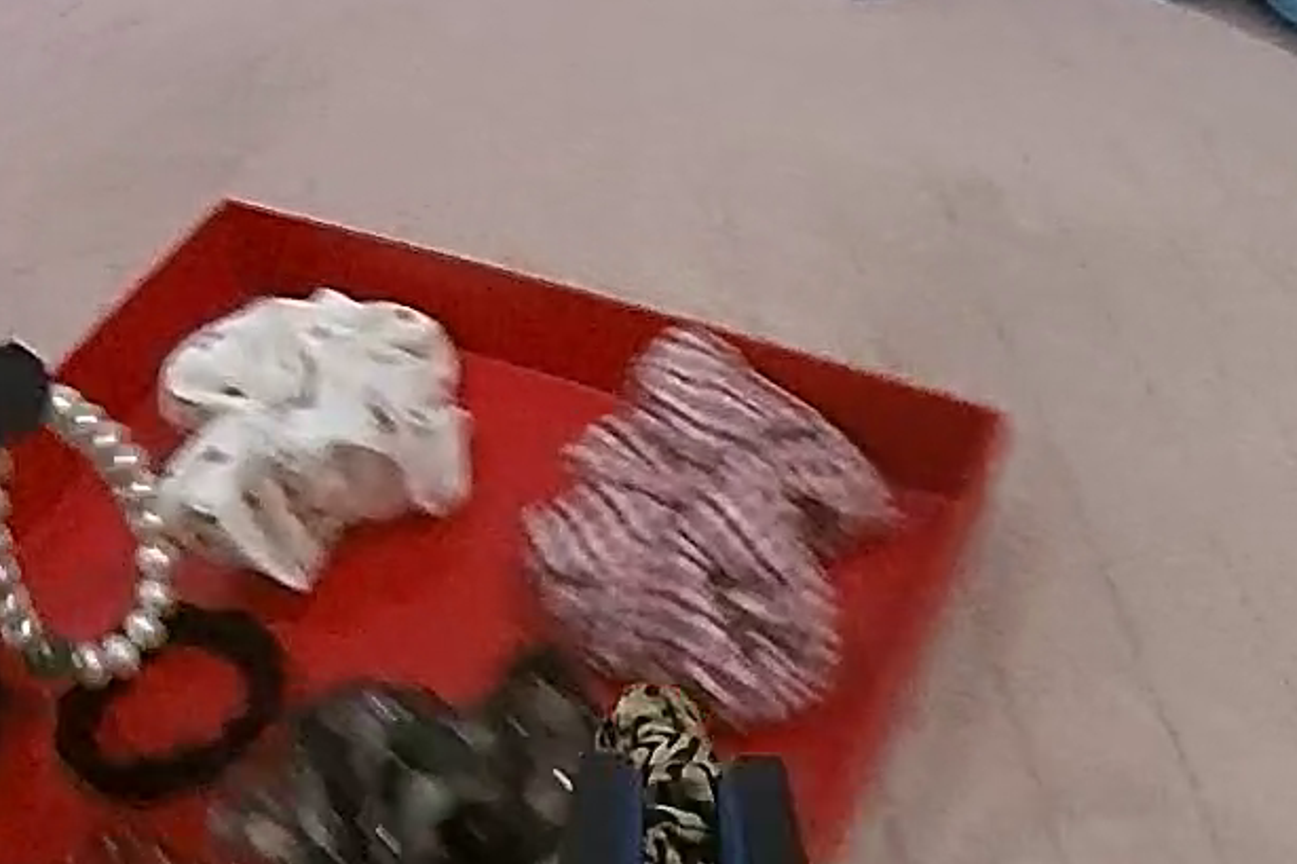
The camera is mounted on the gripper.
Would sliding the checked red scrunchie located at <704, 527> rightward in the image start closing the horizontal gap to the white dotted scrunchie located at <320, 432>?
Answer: no
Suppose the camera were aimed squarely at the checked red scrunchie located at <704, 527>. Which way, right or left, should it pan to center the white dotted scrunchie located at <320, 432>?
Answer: left
